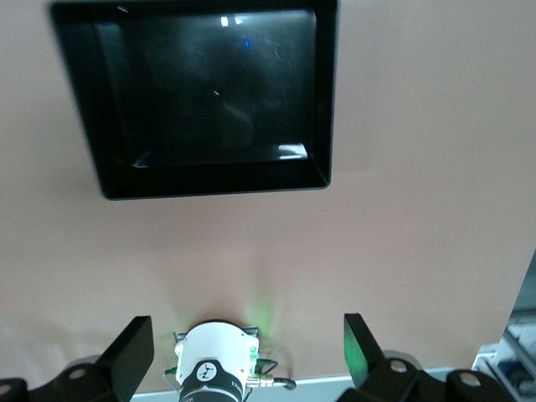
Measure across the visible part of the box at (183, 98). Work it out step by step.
True size ≈ 32.6 cm
Endpoints: (76, 101), (333, 96)
Apparent size = √((333 - 76)² + (101 - 96)²) = 257 px
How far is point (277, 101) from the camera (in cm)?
49.5
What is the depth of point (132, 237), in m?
0.600
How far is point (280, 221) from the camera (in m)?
0.594
